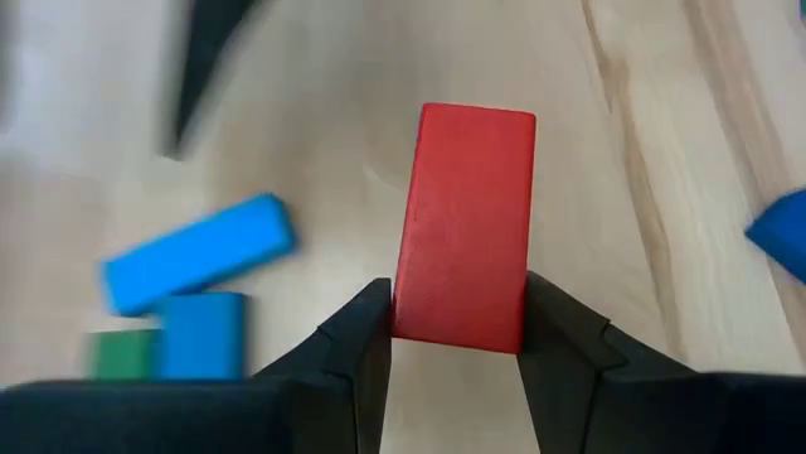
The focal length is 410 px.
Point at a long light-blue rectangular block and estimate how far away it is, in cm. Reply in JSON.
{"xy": [195, 254], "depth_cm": 16.6}
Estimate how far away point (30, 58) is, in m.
0.214
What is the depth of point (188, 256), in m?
0.165
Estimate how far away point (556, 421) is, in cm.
7.3
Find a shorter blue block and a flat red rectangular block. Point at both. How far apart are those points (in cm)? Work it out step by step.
Shorter blue block: at (199, 337), depth ≈ 15.6 cm
Flat red rectangular block: at (462, 223), depth ≈ 9.2 cm
Offset in the image plane ≈ 10.2 cm
Depth offset = 15.6 - 9.2 = 6.4 cm
Straight-line distance = √(offset in the image plane² + depth offset²) = √(10.2² + 6.4²) = 12.0 cm
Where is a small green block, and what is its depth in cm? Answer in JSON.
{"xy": [121, 353], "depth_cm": 15.6}
